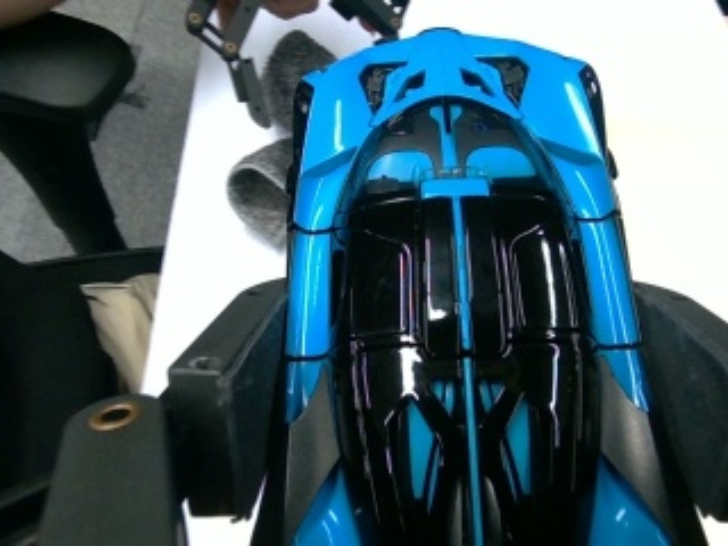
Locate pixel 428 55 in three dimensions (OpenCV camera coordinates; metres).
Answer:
(0.013, -0.042, 0.095)

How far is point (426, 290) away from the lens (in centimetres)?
7.1

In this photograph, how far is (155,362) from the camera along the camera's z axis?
1.054 feet

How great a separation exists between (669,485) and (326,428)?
4.8cm

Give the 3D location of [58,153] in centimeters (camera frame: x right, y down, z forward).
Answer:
(-28.6, -11.2, 49.0)

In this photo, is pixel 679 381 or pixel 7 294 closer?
pixel 679 381

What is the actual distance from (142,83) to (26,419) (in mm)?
1266

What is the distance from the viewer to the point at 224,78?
0.432 meters

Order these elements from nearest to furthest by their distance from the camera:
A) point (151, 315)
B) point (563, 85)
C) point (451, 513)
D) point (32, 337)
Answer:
point (451, 513)
point (563, 85)
point (32, 337)
point (151, 315)

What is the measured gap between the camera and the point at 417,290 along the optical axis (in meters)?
0.072

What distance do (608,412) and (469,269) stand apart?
0.029 m

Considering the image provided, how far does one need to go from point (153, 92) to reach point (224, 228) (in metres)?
1.203

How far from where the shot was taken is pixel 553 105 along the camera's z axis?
0.282 feet

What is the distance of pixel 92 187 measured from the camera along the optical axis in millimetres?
553

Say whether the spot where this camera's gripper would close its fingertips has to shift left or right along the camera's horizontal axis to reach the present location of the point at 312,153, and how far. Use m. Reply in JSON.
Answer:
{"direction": "left", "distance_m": 0.028}

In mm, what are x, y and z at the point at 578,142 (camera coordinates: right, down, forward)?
(37, -23, 82)

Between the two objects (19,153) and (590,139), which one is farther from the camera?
(19,153)

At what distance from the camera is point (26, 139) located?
1.524 ft

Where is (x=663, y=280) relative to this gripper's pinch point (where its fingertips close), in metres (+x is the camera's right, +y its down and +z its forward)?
(0.196, -0.001, 0.226)

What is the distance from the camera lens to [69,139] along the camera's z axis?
0.487 m

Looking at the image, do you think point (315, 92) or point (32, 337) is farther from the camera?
point (32, 337)

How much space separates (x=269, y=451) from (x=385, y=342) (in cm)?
2.4

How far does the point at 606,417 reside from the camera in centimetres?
6.8

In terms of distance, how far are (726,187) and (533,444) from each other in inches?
16.52

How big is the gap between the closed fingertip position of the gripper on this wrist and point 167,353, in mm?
260

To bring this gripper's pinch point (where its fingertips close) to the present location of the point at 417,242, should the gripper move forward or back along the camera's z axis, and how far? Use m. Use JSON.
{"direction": "back", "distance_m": 0.037}

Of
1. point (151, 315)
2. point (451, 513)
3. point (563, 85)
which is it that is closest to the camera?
point (451, 513)
